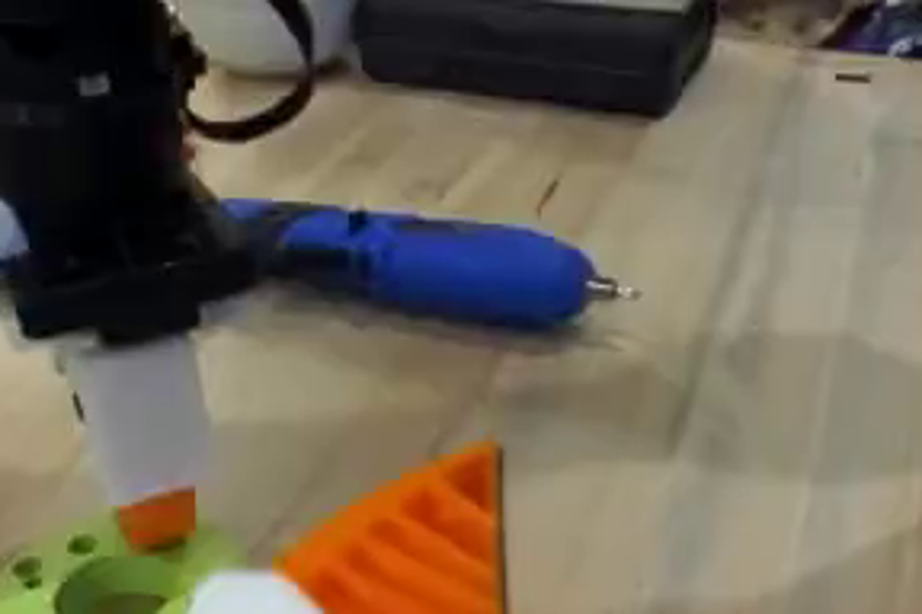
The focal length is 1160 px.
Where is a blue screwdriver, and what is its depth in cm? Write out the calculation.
Pixel: (449, 270)
Opposite edges: (422, 315), (433, 220)
Apparent size = √((433 - 422)² + (315 - 220)²) = 96 px
Physical size ≈ 4.6 cm
Distance = focal length · physical size / apparent size = 1160 · 4.6 / 96 = 55.6 cm
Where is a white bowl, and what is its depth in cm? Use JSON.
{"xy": [228, 17], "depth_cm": 80.8}
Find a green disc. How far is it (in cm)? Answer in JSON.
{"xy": [88, 602], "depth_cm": 39.7}
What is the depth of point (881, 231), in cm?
65.1
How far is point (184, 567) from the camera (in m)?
0.393
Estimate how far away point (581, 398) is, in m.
0.514
